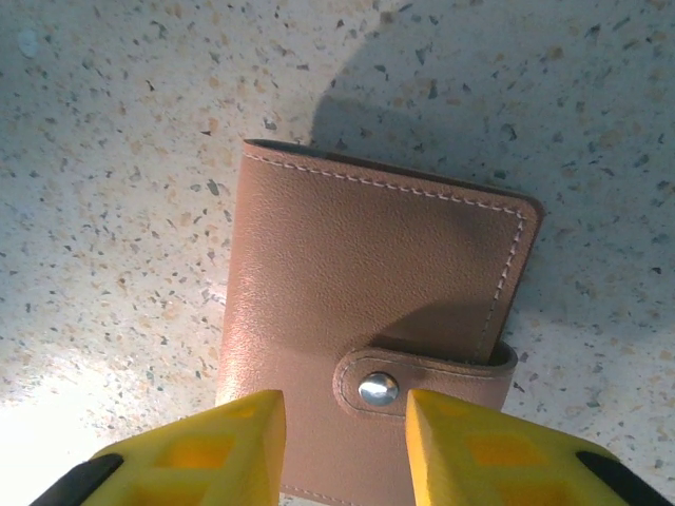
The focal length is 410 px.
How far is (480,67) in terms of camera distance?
10.0cm

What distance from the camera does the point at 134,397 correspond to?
0.523 ft

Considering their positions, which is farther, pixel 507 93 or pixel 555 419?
pixel 555 419

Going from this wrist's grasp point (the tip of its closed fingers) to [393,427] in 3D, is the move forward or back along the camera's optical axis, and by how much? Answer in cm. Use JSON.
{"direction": "forward", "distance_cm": 2.0}

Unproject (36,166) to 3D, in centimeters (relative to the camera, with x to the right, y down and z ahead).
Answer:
(-10.2, -3.1, 13.8)

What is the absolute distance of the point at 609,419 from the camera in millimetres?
119

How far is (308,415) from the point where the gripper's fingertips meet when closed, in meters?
0.027

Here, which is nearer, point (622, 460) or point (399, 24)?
point (399, 24)

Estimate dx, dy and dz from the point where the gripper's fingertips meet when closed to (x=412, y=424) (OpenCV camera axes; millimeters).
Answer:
(14, 0, -7)

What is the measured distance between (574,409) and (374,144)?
9.6 centimetres

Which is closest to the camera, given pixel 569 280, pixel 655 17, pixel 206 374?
pixel 655 17

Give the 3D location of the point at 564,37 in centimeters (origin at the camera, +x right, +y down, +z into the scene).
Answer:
(5.2, -5.1, 9.4)

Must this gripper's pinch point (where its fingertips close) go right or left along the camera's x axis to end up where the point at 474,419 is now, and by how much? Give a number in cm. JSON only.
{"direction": "right", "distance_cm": 2.3}

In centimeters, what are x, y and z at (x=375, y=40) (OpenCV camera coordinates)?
(0.9, -5.5, 10.3)

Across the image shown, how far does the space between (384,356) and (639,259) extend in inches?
2.75

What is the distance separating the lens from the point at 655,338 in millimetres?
109

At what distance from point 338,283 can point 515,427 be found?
0.049m

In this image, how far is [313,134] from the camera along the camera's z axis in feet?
0.374

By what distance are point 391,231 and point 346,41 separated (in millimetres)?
51

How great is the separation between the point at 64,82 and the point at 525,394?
17.0 cm

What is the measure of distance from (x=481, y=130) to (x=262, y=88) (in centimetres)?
6.0

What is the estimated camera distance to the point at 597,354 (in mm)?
114

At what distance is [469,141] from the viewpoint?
0.346 ft

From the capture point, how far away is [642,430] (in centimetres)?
11.7

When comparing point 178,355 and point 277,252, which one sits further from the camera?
point 178,355

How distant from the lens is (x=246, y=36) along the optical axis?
0.362ft

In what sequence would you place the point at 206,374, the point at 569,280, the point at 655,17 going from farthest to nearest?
the point at 206,374 > the point at 569,280 > the point at 655,17
